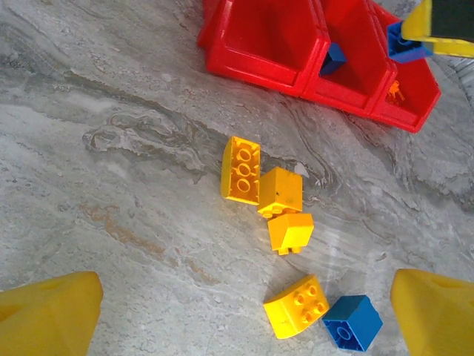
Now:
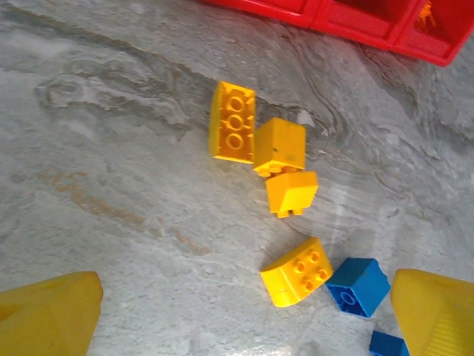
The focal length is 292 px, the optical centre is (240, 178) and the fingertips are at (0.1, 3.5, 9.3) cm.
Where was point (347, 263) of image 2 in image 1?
[342, 300]
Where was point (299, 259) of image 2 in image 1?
[299, 291]
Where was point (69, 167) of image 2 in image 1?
[104, 201]
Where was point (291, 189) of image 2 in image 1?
[291, 228]
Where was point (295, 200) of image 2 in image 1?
[294, 238]
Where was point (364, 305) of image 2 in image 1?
[360, 339]
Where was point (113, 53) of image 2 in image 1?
[146, 110]
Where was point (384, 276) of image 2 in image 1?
[376, 312]
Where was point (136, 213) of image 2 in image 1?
[157, 244]
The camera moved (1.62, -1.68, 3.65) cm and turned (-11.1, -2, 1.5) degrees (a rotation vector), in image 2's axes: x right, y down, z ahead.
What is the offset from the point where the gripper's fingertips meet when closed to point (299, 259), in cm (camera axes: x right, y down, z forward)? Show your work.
Match in image 1: (299, 291)
Lens distortion: small
Without the rotation = (299, 291) rotated by (11.1, 2, -1.5) degrees = (308, 229)
Disparity in y = 229 - 259 = -30 px
Pixels from centre = 229 - 178 = 51 px
Depth = (focal length * move down - pixels from centre * move ahead) / disparity = (292 * (-1.68) - 51 * 3.65) / (-30) = (-490.56 - 186.15) / (-30) = -676.71 / (-30) = 22.6 cm
Right of the camera = (x - centre x) * depth / focal length = (299 - 240) * 22.6 / 292 = 4.6 cm
Down from the camera = (y - centre y) * depth / focal length = (259 - 178) * 22.6 / 292 = 6.3 cm
From the fingertips = (right, down, depth) - fingertips = (4.6, 6.3, 22.6) - (0.1, 3.5, 9.3) = (4.5, 2.8, 13.3) cm
Would the fingertips close on that exact spot? no
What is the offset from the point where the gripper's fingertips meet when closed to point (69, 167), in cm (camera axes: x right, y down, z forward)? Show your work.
Match in image 1: (104, 201)
Lens distortion: small
Without the rotation = (104, 201) rotated by (11.1, 2, -1.5) degrees = (116, 148)
Disparity in x = 116 - 69 = 47 px
Pixels from centre = 116 - 240 = -124 px
Depth = (focal length * move right - pixels from centre * move ahead) / disparity = (292 * 1.62 - (-124) * 3.65) / 47 = (473.04 - (-452.6)) / 47 = 925.64 / 47 = 19.7 cm
Right of the camera: about -11.7 cm
Down from the camera: about -0.7 cm
From the fingertips = (right, down, depth) - fingertips = (-11.7, -0.7, 19.7) - (0.1, 3.5, 9.3) = (-11.8, -4.2, 10.4) cm
Would the fingertips close on that exact spot? no
